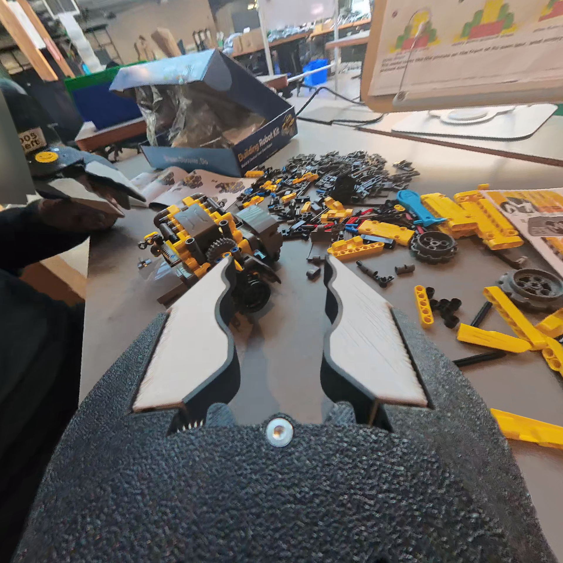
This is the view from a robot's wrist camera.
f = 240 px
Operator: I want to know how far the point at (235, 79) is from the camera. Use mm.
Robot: Roughly 404mm
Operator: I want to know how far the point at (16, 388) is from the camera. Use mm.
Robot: Roughly 274mm
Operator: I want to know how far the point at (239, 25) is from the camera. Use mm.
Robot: Roughly 4681mm
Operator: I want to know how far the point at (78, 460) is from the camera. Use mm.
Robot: Roughly 50mm
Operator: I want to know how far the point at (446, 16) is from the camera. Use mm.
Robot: Roughly 334mm
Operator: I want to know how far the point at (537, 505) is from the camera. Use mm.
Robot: Roughly 114mm
